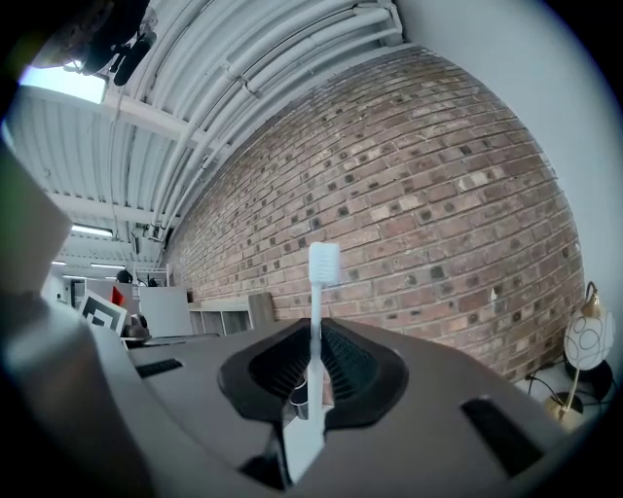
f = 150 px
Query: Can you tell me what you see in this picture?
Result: A white toothbrush stands upright in front of my dark gripper, with a brick wall behind it, a white ceiling with pipes above, and a lamp off to the right.
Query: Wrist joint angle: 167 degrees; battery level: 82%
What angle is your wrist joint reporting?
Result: My wrist joint is reporting 167 degrees.
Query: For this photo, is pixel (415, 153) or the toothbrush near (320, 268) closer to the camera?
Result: toothbrush near (320, 268)
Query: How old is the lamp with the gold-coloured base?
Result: I can't tell the lamp's age from a photo.
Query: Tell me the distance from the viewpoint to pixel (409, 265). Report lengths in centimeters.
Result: 41.1
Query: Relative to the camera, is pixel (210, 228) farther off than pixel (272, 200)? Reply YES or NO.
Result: YES.
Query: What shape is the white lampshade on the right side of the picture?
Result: It is rounded, roughly like a globe.
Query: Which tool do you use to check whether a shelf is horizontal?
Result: A spirit level
